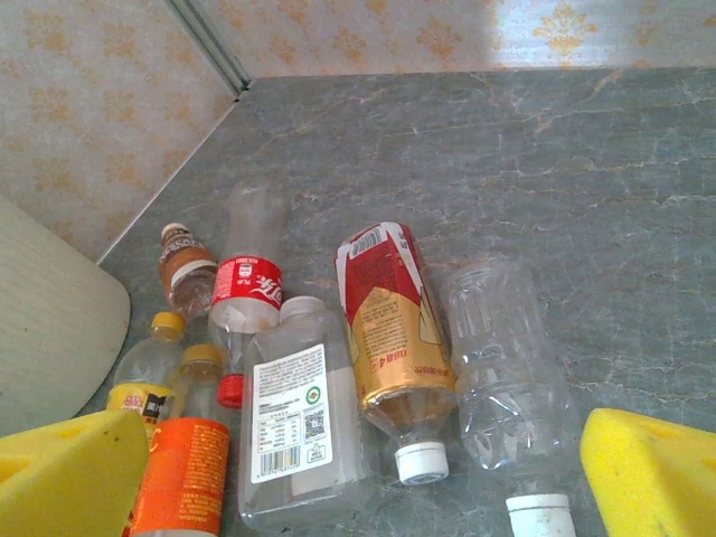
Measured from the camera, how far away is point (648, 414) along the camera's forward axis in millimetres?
258

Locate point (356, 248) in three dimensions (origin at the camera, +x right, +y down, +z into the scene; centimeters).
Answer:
(-0.5, -1.2, 34.3)

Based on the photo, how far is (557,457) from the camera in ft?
0.824

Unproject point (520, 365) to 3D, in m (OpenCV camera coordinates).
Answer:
(0.090, 0.057, 0.247)

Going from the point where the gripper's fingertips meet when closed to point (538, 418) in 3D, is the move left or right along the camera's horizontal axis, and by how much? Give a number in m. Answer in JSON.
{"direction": "right", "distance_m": 0.094}

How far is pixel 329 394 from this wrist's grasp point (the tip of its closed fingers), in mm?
210

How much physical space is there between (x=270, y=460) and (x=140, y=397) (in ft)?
0.479

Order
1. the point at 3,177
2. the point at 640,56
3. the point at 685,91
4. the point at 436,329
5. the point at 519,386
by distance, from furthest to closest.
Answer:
the point at 3,177
the point at 640,56
the point at 685,91
the point at 436,329
the point at 519,386

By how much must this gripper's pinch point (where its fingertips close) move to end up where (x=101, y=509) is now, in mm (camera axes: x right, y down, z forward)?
(-48, 9, -14)

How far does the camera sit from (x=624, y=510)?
79mm

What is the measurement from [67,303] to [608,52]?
59.6cm

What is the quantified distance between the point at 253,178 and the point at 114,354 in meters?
0.268

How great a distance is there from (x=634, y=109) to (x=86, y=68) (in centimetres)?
70.1

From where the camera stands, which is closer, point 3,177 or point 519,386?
point 519,386

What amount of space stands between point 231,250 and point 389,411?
222 mm

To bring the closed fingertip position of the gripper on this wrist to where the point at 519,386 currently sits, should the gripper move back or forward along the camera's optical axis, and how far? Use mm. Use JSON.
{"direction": "forward", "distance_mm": 148}

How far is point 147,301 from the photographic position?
1.714 ft

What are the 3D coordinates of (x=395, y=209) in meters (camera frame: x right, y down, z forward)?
(0.033, -0.055, 0.438)

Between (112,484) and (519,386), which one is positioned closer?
(112,484)

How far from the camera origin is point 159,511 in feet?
0.940

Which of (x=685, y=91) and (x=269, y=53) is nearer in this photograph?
(x=685, y=91)

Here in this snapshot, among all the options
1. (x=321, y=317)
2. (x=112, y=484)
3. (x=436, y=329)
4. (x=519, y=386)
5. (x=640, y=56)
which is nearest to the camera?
(x=112, y=484)

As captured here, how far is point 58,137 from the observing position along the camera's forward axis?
2.044 feet

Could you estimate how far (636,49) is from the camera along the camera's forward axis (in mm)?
406

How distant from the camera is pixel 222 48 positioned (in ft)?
2.451

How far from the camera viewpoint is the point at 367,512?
11.32 inches

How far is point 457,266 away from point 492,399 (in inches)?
5.75
